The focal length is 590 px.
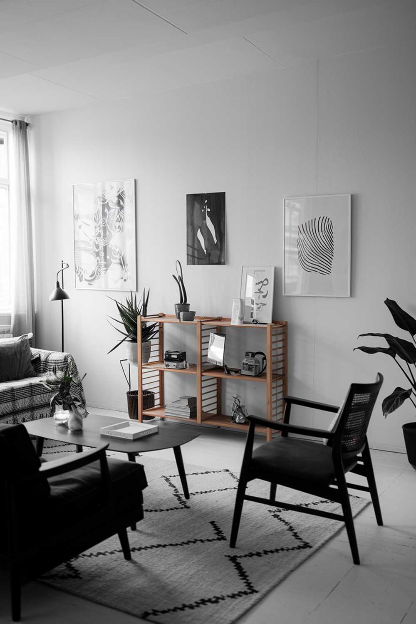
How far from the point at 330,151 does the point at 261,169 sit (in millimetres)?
589

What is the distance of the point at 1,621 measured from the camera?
7.32ft

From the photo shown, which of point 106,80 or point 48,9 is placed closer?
point 48,9

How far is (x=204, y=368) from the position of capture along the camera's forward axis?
194 inches

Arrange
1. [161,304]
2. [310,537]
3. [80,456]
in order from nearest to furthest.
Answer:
[80,456], [310,537], [161,304]

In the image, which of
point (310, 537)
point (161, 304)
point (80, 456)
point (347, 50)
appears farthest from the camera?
point (161, 304)

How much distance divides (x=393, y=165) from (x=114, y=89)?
8.23ft

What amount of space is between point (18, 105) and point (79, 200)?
3.49 ft

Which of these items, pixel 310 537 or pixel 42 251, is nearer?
pixel 310 537

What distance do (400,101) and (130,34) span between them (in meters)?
1.98

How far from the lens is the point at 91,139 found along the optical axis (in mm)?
5707

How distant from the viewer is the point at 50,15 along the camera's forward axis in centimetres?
310

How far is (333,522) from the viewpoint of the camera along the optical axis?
314 cm

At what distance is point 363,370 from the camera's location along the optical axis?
4434 millimetres

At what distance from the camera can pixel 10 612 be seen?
230 cm

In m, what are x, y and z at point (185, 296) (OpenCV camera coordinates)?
(-0.19, -0.13, 4.98)

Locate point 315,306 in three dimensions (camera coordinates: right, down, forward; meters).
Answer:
(0.84, -0.04, 4.61)

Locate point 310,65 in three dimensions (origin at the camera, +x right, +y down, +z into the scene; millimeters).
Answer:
(779, -1877, 4516)

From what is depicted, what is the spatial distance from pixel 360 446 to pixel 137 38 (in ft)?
8.46

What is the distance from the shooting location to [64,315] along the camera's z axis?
604 centimetres

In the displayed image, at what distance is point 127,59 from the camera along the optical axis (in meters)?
4.11

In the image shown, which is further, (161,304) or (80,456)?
(161,304)

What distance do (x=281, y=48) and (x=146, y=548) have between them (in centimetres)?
343
